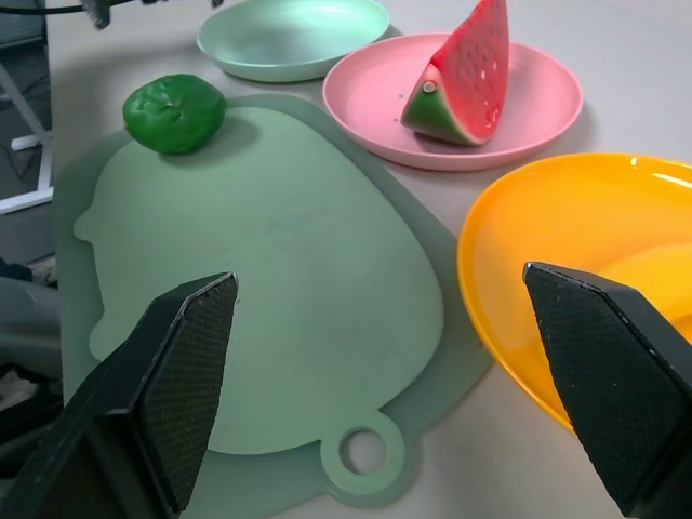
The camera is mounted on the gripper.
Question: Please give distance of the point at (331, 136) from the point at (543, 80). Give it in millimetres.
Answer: 172 millimetres.

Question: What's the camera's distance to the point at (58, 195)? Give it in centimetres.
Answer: 30.0 centimetres.

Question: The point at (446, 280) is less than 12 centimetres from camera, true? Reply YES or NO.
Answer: NO.

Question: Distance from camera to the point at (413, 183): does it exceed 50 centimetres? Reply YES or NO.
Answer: NO.

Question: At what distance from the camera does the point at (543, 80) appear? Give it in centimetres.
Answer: 33.0 centimetres.

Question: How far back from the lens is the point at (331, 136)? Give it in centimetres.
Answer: 32.4 centimetres.

